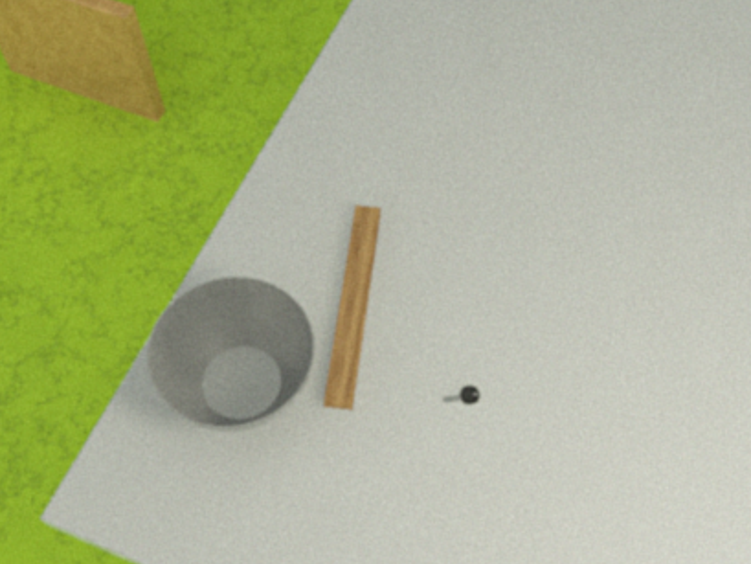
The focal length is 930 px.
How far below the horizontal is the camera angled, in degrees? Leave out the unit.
60
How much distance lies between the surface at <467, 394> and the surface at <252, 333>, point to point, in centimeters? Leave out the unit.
25.1
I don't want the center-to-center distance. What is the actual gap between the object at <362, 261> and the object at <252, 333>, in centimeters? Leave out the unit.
3.5
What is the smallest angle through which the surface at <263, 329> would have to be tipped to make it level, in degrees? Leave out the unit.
56
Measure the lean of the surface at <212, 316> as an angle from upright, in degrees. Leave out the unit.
28
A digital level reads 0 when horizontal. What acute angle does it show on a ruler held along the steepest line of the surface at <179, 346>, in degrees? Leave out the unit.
62
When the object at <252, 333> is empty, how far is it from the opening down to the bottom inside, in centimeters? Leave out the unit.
8.5
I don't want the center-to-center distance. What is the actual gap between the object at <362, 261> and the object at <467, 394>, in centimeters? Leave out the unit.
9.7
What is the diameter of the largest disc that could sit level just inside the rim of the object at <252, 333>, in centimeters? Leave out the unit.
17.0
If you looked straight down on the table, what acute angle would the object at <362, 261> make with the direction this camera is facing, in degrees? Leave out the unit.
7
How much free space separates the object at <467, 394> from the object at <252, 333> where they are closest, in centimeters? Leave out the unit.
15.5
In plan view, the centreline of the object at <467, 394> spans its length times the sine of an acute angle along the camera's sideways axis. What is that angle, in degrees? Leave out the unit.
79
